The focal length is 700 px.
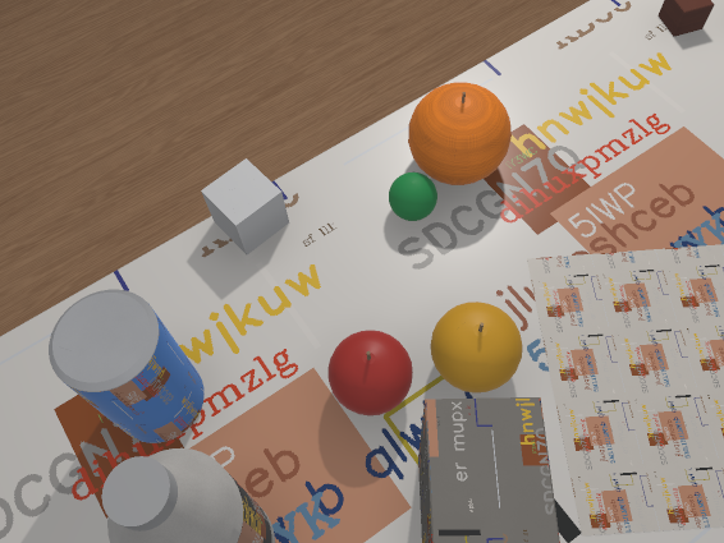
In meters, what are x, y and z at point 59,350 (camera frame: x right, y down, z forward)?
(-0.178, 0.047, 0.411)

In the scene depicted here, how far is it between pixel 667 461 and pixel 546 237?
0.191m

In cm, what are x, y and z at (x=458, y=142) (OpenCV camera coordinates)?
(7.4, -9.9, 54.1)

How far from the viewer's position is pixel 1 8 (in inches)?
71.72

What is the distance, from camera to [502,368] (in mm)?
473

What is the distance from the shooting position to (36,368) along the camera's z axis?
53.8 cm

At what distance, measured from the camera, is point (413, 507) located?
1.569 ft

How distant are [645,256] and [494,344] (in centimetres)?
17.5

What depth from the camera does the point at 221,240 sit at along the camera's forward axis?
1.922ft

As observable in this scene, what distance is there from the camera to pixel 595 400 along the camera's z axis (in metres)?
0.508

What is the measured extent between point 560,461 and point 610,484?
0.035 m

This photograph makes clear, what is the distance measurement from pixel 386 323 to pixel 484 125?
0.170m

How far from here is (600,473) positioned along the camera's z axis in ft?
1.587

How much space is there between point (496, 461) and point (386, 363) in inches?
5.05

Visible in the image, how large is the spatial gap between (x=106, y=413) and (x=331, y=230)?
0.764ft

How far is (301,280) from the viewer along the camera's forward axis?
1.853 ft

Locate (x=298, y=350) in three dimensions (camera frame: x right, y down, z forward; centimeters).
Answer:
(-4.8, 6.0, 53.6)

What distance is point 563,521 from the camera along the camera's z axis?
1.542 feet
